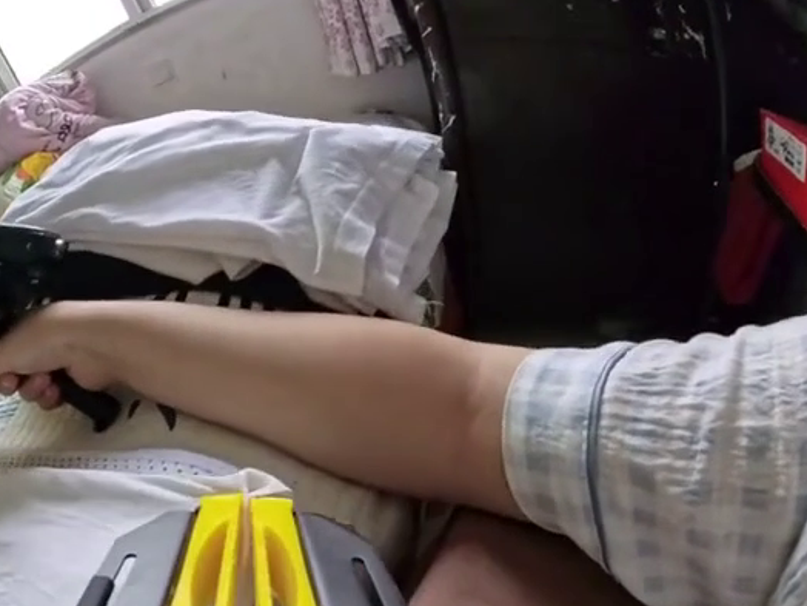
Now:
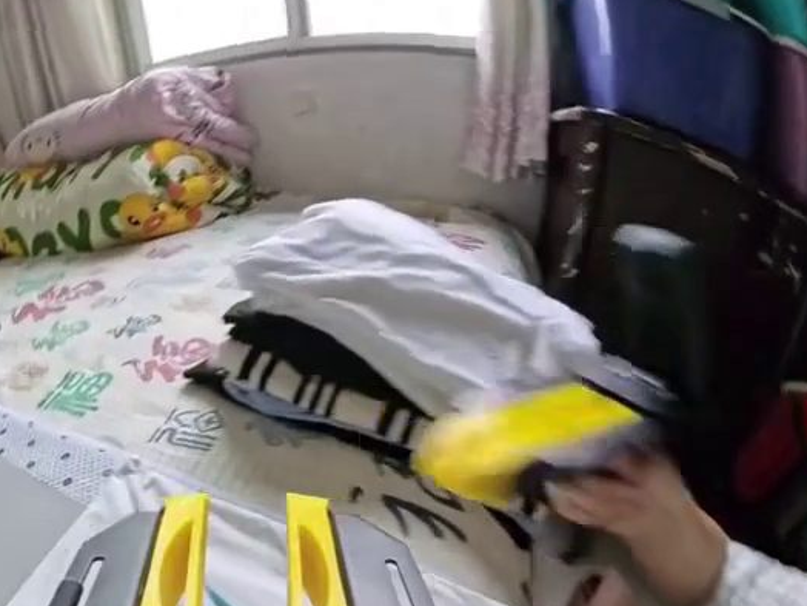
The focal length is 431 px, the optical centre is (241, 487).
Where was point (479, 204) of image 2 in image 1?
[364, 106]
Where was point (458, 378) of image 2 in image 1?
[197, 227]
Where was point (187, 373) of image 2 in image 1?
hidden
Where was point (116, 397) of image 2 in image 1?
out of view
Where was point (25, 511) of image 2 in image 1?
out of view
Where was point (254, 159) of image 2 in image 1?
hidden
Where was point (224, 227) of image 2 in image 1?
hidden
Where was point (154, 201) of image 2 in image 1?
hidden
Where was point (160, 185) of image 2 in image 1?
hidden
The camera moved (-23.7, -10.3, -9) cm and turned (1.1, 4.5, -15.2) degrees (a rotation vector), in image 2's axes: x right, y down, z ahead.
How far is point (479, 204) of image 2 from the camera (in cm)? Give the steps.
In image 1: (364, 106)
Lens distortion: too large to triangulate
Depth by eye ~ 134.8 cm
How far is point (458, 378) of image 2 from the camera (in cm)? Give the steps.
In image 1: (197, 227)
Lens distortion: too large to triangulate
Depth by eye ~ 42.0 cm
